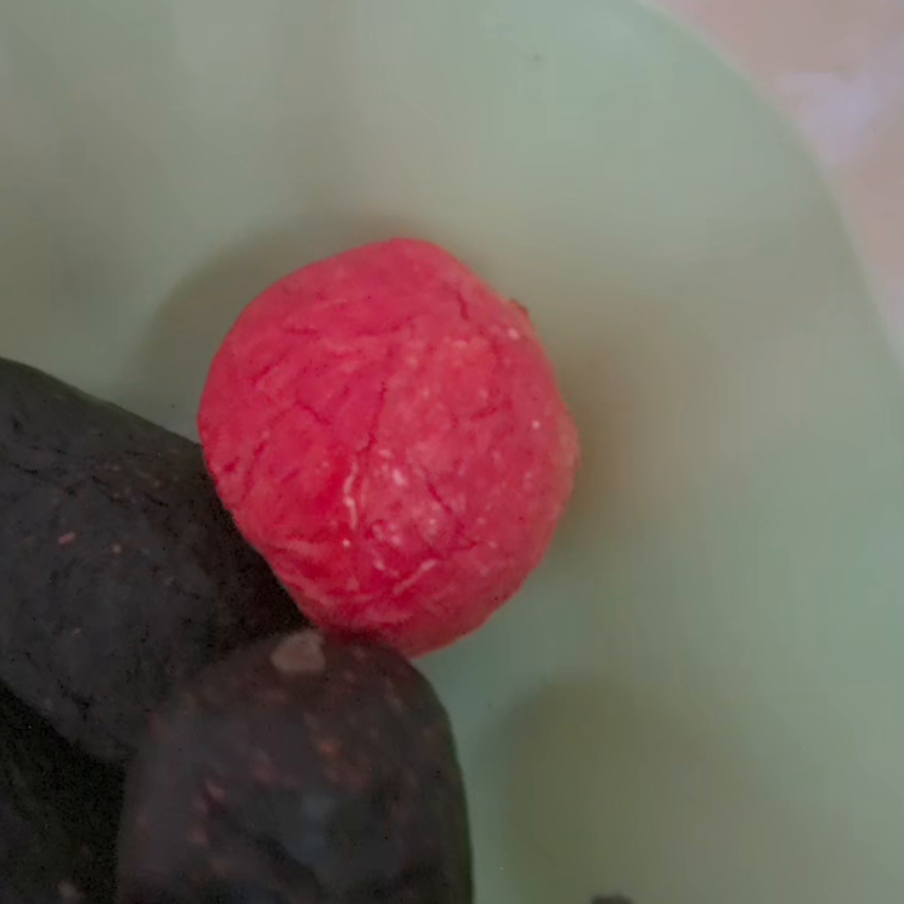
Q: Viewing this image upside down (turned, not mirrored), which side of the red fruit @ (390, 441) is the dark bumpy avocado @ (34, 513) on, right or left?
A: Right
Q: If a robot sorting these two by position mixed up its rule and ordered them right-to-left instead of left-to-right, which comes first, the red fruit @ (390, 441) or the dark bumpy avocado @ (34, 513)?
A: The red fruit
